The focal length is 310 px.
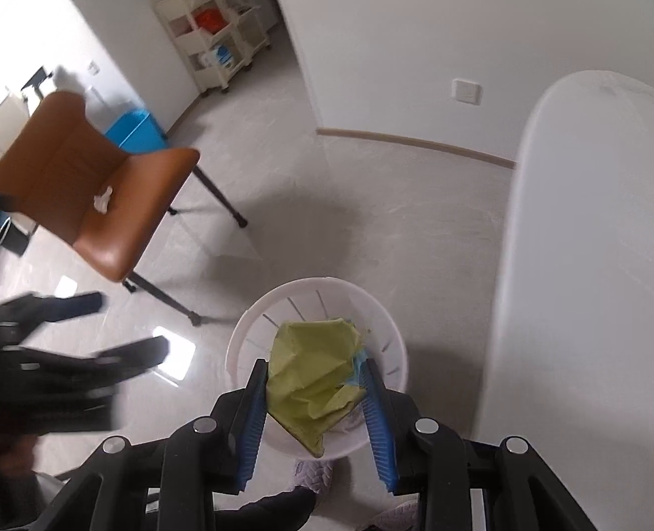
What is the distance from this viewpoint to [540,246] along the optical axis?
0.18m

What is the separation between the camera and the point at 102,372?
0.377 feet

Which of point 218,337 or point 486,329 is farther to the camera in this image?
point 218,337

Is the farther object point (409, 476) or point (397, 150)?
point (397, 150)

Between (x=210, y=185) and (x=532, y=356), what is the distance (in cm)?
102.9

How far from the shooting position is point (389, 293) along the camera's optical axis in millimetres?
971

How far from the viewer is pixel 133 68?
4.041 ft

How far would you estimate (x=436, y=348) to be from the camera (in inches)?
34.09

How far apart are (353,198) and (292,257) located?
330 millimetres

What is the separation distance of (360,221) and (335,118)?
0.53m

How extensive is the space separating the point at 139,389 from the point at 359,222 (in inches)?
42.39

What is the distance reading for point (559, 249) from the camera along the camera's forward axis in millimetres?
174

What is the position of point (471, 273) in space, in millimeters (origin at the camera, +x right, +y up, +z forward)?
(483, -19, 947)

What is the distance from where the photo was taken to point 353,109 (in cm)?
117.7

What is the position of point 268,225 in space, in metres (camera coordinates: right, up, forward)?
(-0.227, 0.157, 1.180)

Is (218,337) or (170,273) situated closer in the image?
(218,337)

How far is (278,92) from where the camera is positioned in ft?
5.30

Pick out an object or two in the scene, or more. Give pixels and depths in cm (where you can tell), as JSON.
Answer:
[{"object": "bin", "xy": [394, 343], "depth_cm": 40.0}, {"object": "crumpled yellow-green paper", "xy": [314, 368]}]
